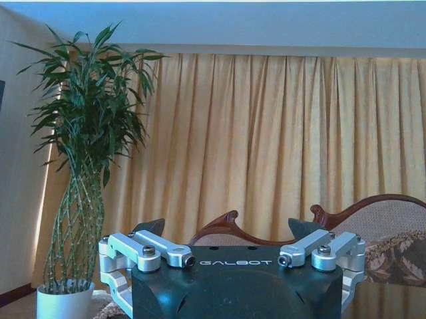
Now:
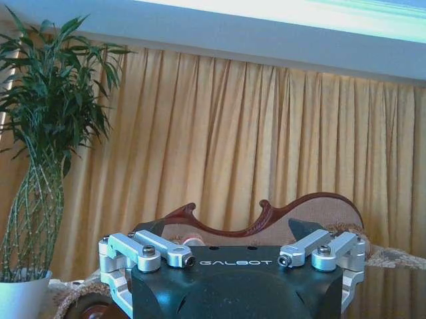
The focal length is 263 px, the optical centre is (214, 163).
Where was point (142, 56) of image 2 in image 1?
[176, 61]
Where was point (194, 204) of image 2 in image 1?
[236, 211]
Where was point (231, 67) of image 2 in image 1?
[269, 63]
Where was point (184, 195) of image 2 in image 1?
[226, 202]
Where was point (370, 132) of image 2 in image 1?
out of view
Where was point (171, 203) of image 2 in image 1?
[213, 211]
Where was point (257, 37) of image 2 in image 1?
[297, 24]
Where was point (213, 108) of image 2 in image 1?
[252, 108]
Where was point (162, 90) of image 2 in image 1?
[198, 94]
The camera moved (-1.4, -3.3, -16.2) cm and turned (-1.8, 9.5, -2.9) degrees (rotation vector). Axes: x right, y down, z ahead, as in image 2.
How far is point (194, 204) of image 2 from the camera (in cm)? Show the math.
In image 1: (236, 211)
Lens distortion: small
With the camera's turn undone = (236, 211) rotated by (1.8, -9.5, 2.9) degrees = (190, 202)
Disparity in x = 190 - 194 = -4 px, too small to triangulate
Estimated depth ~ 197.6 cm
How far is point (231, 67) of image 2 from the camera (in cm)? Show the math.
In image 1: (269, 63)
Lens distortion: small
With the camera's turn undone = (269, 63) rotated by (1.8, -9.5, 2.9) degrees = (230, 58)
Disparity in y = 58 - 67 = -9 px, too small to triangulate
Estimated depth ~ 267.3 cm
